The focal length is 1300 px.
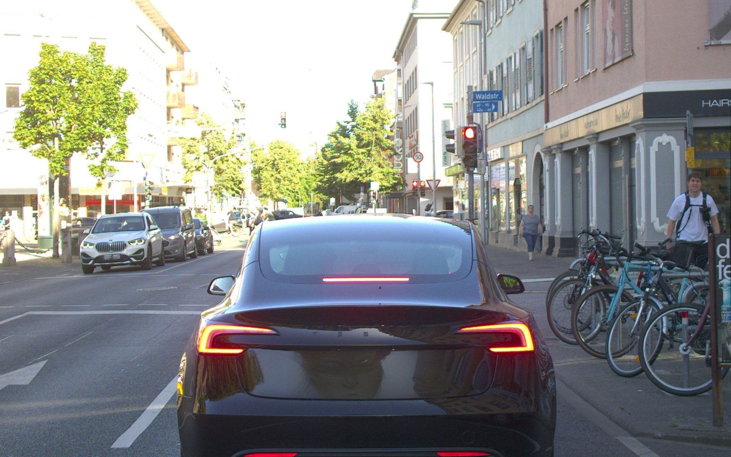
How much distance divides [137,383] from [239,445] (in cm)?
596

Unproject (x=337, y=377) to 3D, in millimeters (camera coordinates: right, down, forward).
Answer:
(-112, 671, 5730)

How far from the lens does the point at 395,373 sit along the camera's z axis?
18.8 feet

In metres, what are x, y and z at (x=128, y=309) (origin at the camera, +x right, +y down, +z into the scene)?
(-3.52, 1.28, 19.59)

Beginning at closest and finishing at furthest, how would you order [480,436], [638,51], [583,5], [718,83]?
[480,436]
[718,83]
[638,51]
[583,5]

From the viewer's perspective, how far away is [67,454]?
26.7ft

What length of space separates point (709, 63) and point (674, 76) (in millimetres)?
743

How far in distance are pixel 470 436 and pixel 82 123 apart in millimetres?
39635

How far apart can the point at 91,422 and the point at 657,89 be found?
20045 mm

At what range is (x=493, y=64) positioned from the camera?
2224 inches

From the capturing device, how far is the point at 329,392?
5704 millimetres

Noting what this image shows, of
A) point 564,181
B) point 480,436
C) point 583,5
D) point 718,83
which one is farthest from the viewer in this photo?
point 564,181

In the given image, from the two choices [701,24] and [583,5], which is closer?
[701,24]

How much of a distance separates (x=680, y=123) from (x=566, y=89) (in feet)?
39.5

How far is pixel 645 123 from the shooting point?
27766mm

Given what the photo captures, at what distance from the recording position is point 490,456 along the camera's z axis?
570cm

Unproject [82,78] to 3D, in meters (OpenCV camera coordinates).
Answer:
(-9.70, -5.00, 45.04)

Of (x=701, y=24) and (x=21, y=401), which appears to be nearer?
(x=21, y=401)

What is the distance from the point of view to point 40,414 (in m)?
9.60

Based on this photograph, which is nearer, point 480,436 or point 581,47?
point 480,436

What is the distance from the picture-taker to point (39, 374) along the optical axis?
11999 mm

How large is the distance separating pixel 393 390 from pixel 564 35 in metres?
34.2

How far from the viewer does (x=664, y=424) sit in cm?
899
